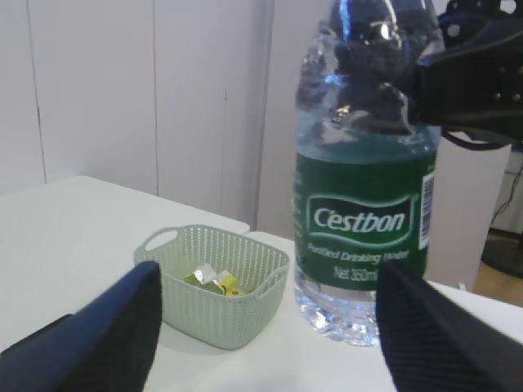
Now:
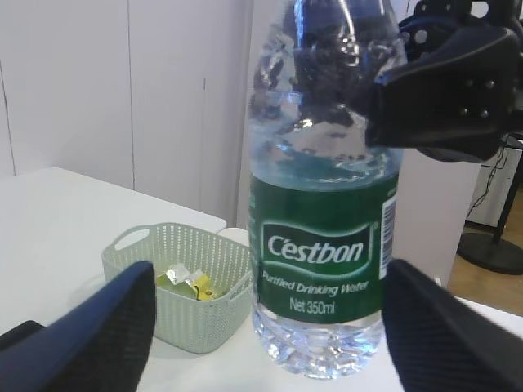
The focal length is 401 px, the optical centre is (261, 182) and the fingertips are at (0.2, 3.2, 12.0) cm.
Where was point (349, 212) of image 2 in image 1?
[392, 183]
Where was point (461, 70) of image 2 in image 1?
[493, 58]
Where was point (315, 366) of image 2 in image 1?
[356, 333]
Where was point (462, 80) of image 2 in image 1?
[496, 67]
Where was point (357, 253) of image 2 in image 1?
[399, 223]
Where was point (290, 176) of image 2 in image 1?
[337, 152]
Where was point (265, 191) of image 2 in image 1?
[312, 168]
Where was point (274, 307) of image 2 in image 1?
[318, 276]
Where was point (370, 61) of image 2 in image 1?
[412, 47]
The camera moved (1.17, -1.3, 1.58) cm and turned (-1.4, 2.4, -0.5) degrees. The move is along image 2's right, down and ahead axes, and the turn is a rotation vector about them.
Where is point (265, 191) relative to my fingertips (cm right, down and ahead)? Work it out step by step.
In image 1: (312, 168)
Lens distortion: small
With the camera's turn undone = (312, 168) rotated by (1.4, -2.4, 0.5) degrees = (295, 159)
Disparity in y = 159 - 191 = -32 px
Pixels from centre = 159 - 182 = -23 px
Depth = (focal length × move down - pixels from centre × move ahead) / disparity = (401 × (-1.3) - (-23) × 1.58) / (-32) = (-521.3 - (-36.34)) / (-32) = -484.96 / (-32) = 15.2 cm
Right of the camera = (x - centre x) × depth / focal length = (265 - 261) × 15.2 / 401 = 0.2 cm
Down from the camera = (y - centre y) × depth / focal length = (191 - 182) × 15.2 / 401 = 0.3 cm
Offset = (right, down, depth) - fingertips = (0.2, 0.3, 15.2) - (0.2, 3.2, 12.0) = (0.0, -2.9, 3.2) cm
Would closing now pinch that exact spot? no
